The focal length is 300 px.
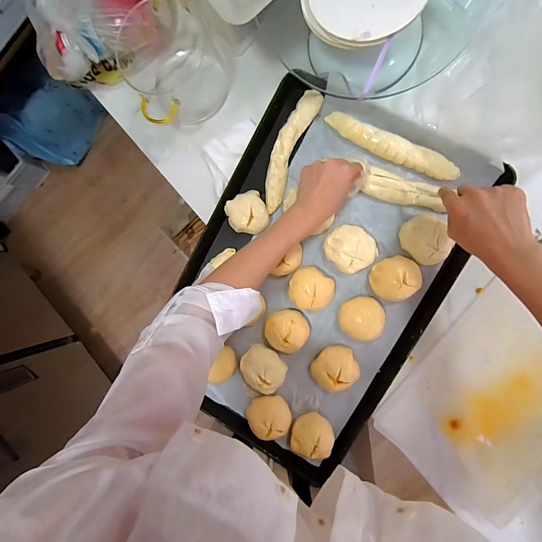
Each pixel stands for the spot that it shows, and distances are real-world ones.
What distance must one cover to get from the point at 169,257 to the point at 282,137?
1.201 meters

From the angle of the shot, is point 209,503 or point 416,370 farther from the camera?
point 416,370

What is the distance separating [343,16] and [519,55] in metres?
0.241

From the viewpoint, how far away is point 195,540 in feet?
0.582

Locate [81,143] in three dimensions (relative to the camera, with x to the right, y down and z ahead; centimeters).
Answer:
(-96.4, -64.5, 151.4)

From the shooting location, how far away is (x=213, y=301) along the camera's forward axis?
346 millimetres

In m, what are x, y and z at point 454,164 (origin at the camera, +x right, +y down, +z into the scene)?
(0.290, -0.168, 0.470)

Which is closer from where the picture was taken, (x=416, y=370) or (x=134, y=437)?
(x=134, y=437)

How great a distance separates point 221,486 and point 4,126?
5.573 ft

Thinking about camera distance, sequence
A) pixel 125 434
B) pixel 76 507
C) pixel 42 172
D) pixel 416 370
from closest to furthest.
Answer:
pixel 76 507, pixel 125 434, pixel 416 370, pixel 42 172

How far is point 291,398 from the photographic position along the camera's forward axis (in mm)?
535

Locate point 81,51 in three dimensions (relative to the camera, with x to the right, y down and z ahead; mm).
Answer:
(-336, -390, 531)

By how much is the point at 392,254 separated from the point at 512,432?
0.344 m

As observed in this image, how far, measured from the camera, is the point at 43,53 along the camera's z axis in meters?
0.562

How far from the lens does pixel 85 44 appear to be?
1.703ft

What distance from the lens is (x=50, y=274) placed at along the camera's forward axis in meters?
1.527

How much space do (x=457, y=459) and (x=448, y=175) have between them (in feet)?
1.520

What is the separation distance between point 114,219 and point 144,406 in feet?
4.843

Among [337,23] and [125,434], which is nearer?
[125,434]

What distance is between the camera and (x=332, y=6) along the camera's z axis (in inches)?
15.44

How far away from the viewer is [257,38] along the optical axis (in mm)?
523

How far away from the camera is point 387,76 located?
19.48 inches

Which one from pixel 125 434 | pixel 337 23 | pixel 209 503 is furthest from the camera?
pixel 337 23
